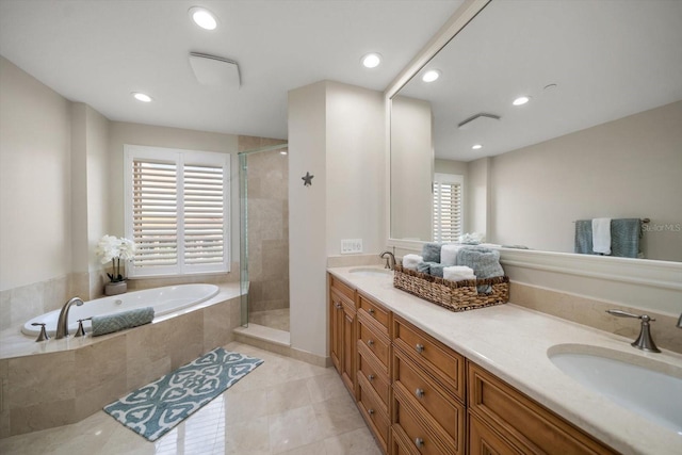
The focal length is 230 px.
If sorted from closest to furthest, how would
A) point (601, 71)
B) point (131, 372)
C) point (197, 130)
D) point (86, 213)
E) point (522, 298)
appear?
point (601, 71) < point (522, 298) < point (131, 372) < point (86, 213) < point (197, 130)

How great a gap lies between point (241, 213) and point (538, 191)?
8.93 ft

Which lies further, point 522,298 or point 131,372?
point 131,372

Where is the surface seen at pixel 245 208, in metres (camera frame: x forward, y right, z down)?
(2.80, -1.14, -0.23)

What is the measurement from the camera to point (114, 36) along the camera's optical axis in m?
1.58

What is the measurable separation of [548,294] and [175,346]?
8.79 ft

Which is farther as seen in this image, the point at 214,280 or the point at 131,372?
the point at 214,280

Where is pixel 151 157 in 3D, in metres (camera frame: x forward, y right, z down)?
(2.96, -2.39, -0.89)

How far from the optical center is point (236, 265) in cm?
327

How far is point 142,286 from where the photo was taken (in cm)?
289

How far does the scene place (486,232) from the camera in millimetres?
1301

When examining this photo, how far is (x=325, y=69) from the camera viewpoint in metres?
1.92

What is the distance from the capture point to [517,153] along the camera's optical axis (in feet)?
3.75

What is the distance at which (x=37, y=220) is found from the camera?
6.63ft

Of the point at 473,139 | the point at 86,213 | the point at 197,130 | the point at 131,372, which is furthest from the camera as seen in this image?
the point at 197,130

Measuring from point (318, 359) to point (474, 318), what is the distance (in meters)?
1.60

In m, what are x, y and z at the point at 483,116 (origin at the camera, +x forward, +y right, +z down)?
(1.33, 0.81, -0.63)

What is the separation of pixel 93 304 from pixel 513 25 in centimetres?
401

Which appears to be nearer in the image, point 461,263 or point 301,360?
point 461,263

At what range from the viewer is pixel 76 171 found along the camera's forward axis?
7.87ft

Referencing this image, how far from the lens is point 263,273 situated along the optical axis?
3.22 metres

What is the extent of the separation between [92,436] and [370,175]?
103 inches

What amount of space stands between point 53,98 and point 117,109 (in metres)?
0.46
